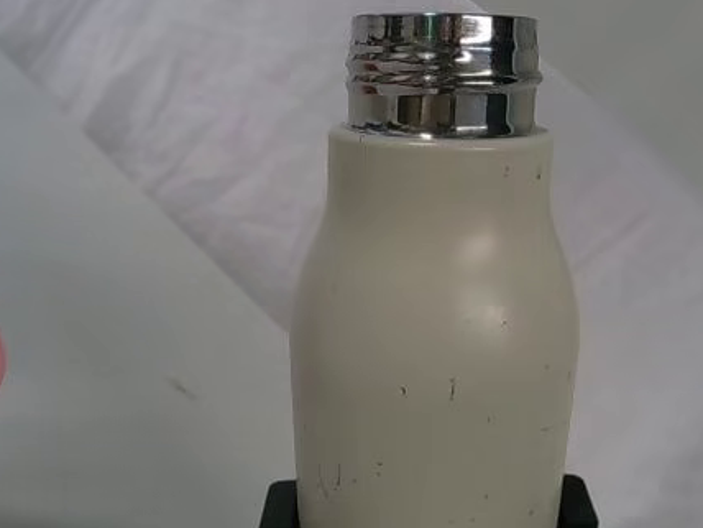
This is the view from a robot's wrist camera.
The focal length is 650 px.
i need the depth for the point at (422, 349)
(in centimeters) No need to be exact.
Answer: around 13 cm
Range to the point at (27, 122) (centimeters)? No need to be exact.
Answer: around 58 cm
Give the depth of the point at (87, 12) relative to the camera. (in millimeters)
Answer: around 681 mm
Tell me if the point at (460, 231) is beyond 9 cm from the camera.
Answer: yes
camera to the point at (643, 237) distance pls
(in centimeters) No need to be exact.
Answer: around 51 cm
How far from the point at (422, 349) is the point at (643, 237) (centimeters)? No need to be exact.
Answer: around 45 cm
